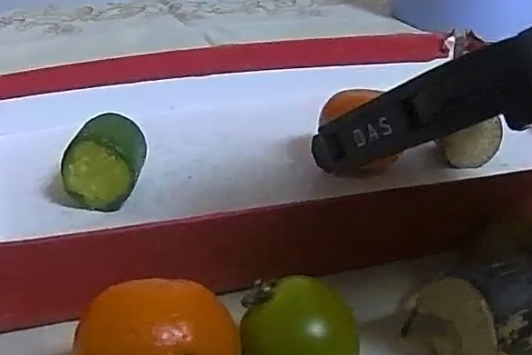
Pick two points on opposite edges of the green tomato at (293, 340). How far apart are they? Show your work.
True span ≈ 3.3 cm
Edges: (241, 343), (359, 338)
Span in pixels = √((359 - 241)² + (343 - 338)²) = 118 px
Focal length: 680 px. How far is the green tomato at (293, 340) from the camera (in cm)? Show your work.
Distance from the camera = focal length · true span / span in pixels = 680 · 3.3 / 118 = 19.0 cm
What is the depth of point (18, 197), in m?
0.294
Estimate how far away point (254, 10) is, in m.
0.634
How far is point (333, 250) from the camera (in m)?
0.239
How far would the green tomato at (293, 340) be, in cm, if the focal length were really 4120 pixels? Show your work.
Distance from the camera = focal length · true span / span in pixels = 4120 · 3.3 / 118 = 115.2 cm
